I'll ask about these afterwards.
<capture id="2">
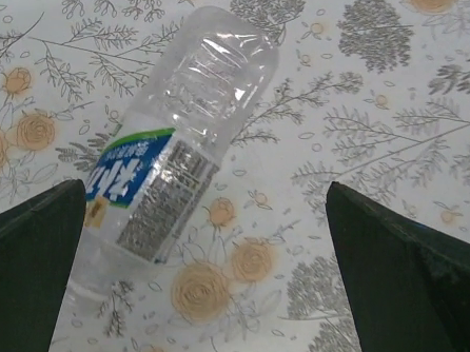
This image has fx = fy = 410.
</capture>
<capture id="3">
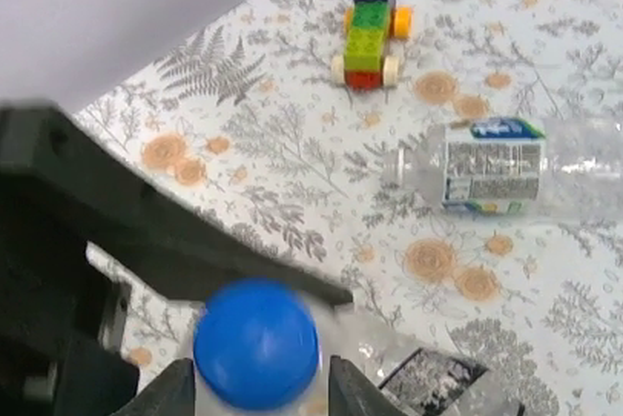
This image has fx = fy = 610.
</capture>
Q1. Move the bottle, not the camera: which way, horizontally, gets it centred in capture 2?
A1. right

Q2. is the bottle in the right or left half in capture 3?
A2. right

